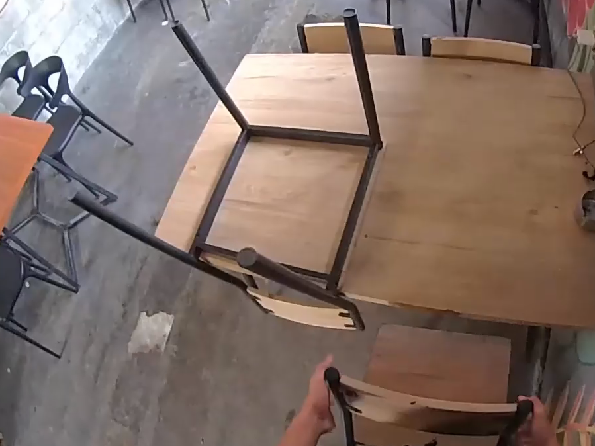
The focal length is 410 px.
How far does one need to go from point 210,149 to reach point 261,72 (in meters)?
0.308

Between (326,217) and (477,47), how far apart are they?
67.5 cm

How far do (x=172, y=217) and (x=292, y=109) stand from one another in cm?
43.3

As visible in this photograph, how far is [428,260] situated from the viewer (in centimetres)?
81.0

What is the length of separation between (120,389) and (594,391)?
1.906 metres

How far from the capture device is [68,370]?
5.956ft

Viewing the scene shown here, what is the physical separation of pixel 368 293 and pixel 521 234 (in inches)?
13.60

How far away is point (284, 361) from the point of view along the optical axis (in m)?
1.610

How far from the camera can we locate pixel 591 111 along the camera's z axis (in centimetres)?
79.1

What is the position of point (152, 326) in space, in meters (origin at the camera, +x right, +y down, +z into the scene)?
(-0.700, 0.500, 1.819)

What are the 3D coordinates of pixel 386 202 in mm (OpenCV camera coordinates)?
(198, -44, 890)

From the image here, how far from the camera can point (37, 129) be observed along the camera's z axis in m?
1.646

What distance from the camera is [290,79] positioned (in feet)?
3.741

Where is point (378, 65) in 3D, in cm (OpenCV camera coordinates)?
(22.3, -44.2, 107.0)

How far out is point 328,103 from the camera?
3.414 ft

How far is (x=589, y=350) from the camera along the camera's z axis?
32.91 inches

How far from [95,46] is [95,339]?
8.448ft

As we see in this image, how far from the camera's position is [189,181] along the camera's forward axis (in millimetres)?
1105
